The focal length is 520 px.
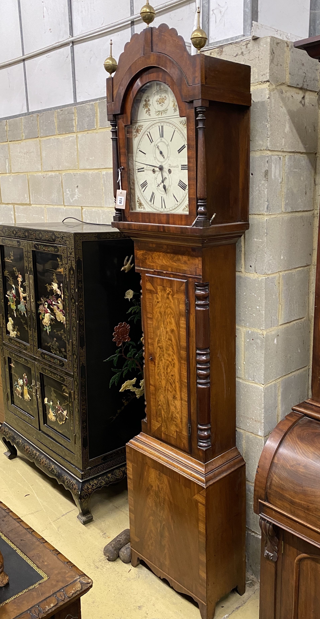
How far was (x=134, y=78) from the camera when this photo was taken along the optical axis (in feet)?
5.84

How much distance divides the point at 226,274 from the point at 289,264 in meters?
0.26

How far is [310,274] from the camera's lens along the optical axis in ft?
6.86

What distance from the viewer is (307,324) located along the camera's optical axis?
2132 mm

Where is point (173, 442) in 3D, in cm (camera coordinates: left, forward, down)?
(-5, 201, 52)

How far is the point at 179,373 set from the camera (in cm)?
192

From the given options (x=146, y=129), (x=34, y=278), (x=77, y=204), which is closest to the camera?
(x=146, y=129)

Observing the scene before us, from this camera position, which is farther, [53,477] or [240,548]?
[53,477]

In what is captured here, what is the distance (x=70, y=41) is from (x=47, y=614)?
2.85 meters

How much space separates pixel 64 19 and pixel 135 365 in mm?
2040

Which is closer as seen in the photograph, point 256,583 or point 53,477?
point 256,583

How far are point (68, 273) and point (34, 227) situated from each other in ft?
1.29

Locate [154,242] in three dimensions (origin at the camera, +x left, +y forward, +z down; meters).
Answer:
(0.02, 1.91, -0.25)

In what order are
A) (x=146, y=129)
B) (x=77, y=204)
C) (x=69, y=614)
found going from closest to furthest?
(x=69, y=614)
(x=146, y=129)
(x=77, y=204)

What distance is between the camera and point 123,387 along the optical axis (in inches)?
99.5

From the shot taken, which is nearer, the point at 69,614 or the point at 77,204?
the point at 69,614

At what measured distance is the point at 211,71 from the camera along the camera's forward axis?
159 centimetres

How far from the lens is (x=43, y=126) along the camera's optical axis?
3.25m

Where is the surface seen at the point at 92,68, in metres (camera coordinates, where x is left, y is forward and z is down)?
(0.37, 2.87, -1.34)

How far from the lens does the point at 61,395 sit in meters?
2.54

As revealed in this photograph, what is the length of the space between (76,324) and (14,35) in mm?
2262

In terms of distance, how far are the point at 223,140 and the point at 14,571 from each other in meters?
1.47

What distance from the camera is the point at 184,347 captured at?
74.0 inches
